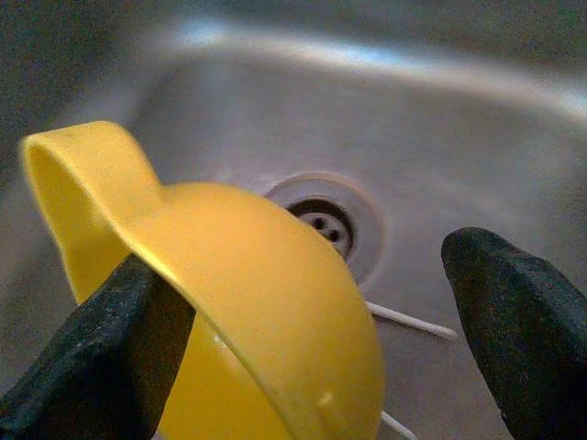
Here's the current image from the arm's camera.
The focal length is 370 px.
Checking: how far is the round drain @ column 332, row 221 from my camera right now? Reply in plain English.
Roughly 9.0 in from the viewpoint.
Give the depth of pixel column 393, row 270 relative to the camera. Reply in plain English.
8.0 in or so.
which is nearer, pixel column 275, row 349 or pixel column 330, row 15
Reply in plain English.
The closer one is pixel column 275, row 349.
